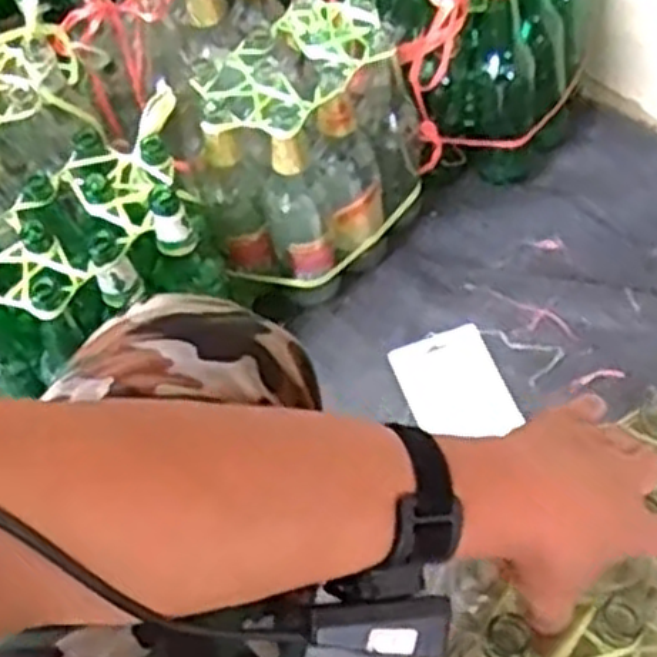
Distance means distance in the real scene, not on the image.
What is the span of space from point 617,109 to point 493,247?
265 mm

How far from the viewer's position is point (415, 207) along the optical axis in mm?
1176

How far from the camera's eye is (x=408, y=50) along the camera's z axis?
42.36 inches

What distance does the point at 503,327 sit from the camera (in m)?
1.111

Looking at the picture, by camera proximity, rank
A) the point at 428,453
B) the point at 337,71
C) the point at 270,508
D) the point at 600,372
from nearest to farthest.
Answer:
the point at 270,508
the point at 428,453
the point at 337,71
the point at 600,372

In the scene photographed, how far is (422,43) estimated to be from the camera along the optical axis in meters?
1.059

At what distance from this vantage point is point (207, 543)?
0.392 metres

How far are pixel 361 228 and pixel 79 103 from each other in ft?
1.120

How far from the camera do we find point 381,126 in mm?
1068

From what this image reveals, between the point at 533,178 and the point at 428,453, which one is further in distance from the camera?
the point at 533,178

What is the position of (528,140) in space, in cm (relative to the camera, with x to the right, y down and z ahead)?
(23.7, -22.4, 118.2)

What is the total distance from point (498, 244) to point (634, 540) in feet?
2.160

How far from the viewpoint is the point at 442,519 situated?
0.441 metres

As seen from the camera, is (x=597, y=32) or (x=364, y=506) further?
(x=597, y=32)

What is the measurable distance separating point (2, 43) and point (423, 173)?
48.0cm

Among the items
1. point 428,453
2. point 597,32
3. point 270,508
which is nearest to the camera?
point 270,508

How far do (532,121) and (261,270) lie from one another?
1.186 ft

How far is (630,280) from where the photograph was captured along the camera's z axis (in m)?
1.136

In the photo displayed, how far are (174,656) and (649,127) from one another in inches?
39.53

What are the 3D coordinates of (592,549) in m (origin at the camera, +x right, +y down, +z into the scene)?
(0.136, 0.114, 0.509)

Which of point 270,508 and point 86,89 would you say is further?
point 86,89

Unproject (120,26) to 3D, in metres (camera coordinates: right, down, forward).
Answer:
(-0.227, -0.330, 1.085)

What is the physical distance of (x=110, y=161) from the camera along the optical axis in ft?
3.096
